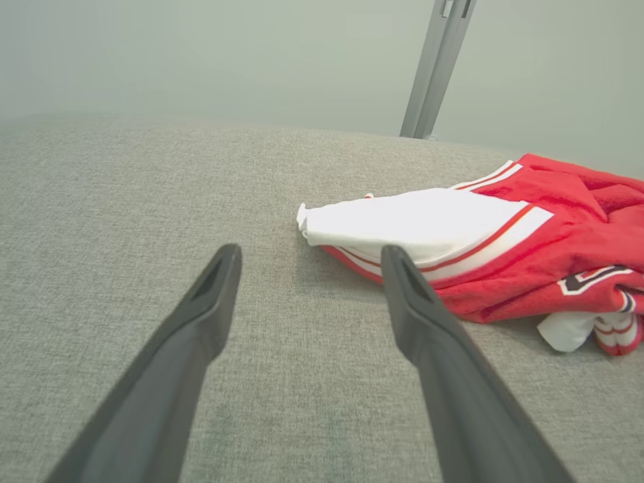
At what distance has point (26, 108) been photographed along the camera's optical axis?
25.40 inches

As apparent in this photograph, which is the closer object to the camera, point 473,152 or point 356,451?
point 356,451

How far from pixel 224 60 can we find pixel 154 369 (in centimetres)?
68.5

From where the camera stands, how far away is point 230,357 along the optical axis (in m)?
0.164

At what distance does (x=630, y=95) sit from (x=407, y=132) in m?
0.463

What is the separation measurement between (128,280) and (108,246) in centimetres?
3.4

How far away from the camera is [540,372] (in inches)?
7.14

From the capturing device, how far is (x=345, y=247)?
19.1cm

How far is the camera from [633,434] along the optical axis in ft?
0.541

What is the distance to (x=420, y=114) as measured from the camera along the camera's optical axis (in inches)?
28.58

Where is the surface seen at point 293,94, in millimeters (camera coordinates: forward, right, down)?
(674, -56, -289)

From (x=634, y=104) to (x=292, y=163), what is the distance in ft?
2.733

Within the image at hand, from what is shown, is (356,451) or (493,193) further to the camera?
(493,193)

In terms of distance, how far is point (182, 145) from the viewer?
31.8 cm

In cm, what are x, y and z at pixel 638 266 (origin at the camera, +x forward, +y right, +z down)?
(17.2, 15.3, 1.2)

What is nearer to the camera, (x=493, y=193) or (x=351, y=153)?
(x=493, y=193)

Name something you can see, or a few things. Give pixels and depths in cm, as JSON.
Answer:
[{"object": "white sleeve", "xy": [414, 223], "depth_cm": 19.0}]

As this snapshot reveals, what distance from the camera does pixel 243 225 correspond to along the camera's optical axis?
23.3 cm
